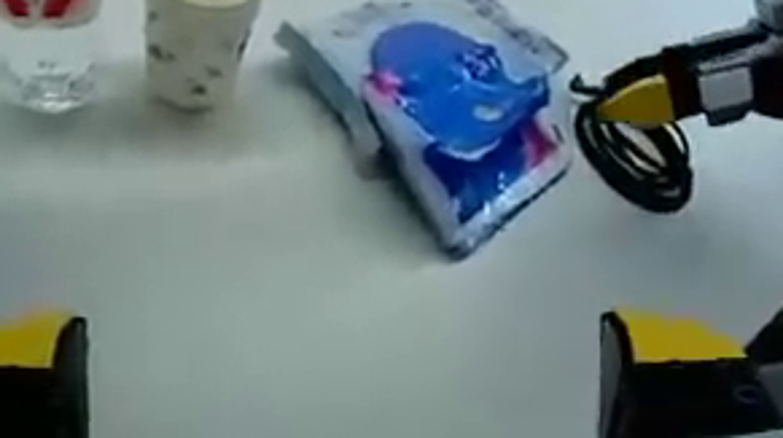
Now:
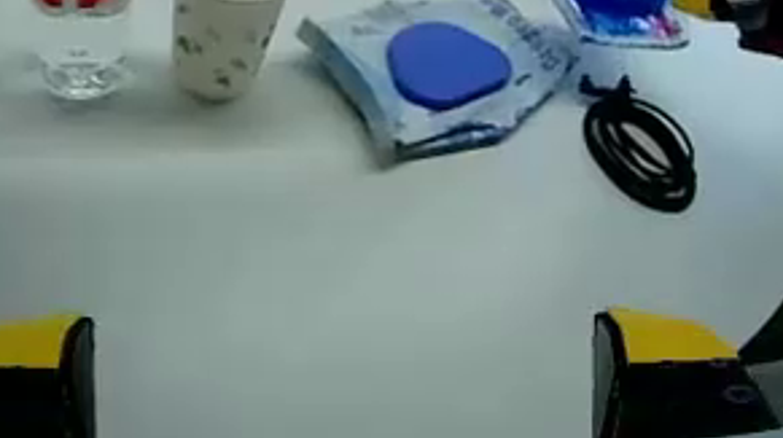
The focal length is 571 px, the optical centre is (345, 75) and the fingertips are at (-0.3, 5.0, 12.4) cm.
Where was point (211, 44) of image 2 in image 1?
[184, 51]
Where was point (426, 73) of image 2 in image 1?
[411, 76]
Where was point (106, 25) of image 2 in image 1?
[75, 35]
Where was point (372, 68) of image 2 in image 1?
[354, 72]
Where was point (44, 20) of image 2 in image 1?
[12, 30]
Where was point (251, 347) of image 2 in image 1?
[238, 365]
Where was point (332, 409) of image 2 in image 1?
[323, 429]
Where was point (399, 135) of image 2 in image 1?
[383, 142]
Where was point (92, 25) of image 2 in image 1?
[62, 35]
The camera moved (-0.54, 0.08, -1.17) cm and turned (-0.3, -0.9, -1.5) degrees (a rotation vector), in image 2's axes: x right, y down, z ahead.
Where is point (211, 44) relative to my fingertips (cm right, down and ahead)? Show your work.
Match in image 1: (184, 51)
Lens distortion: small
Without the rotation = (184, 51) rotated by (0.3, 0.9, 1.5) degrees = (194, 44)
Shift in x = 194 - 211 = -17 px
Pixels from centre = 194 - 345 = -151 px
Depth = (focal length × move right - pixels from centre × move ahead) / shift = (571 × (-0.54) - (-151) × (-1.17)) / (-17) = (-308.34 - 176.67) / (-17) = -485.01 / (-17) = 28.5 cm
Right of the camera = (x - centre x) × depth / focal length = (211 - 345) × 28.5 / 571 = -6.7 cm
Down from the camera = (y - centre y) × depth / focal length = (44 - 75) × 28.5 / 571 = -1.5 cm
From the fingertips = (right, down, depth) - fingertips = (-6.7, -1.5, 28.5) - (-0.3, 5.0, 12.4) = (-6.4, -6.5, 16.1) cm
Between the fingers? no
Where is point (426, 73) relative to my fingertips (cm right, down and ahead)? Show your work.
Match in image 1: (411, 76)
Lens distortion: small
Without the rotation = (411, 76) rotated by (0.3, 0.9, 1.5) degrees = (420, 75)
Shift in x = 420 - 426 = -6 px, too small to triangulate
Depth by eye ≈ 37.5 cm
Right of the camera = (x - centre x) × depth / focal length = (426 - 345) × 37.5 / 571 = 5.3 cm
Down from the camera = (y - centre y) × depth / focal length = (73 - 75) × 37.5 / 571 = -0.1 cm
From the fingertips = (right, down, depth) - fingertips = (5.3, -0.1, 37.5) - (-0.3, 5.0, 12.4) = (5.6, -5.1, 25.1) cm
Between the fingers? no
